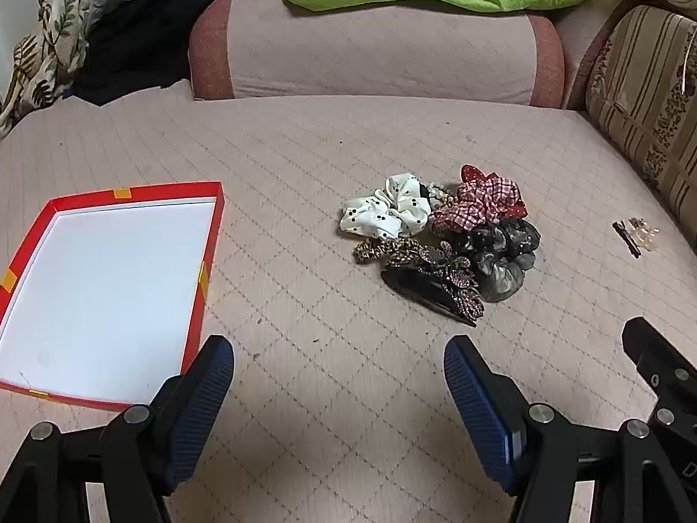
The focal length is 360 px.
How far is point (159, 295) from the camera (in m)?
0.312
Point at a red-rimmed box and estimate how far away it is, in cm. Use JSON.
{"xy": [58, 302], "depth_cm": 29.1}
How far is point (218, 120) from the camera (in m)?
0.556
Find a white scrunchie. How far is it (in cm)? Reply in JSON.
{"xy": [396, 210], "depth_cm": 36.4}
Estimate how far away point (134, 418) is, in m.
0.068
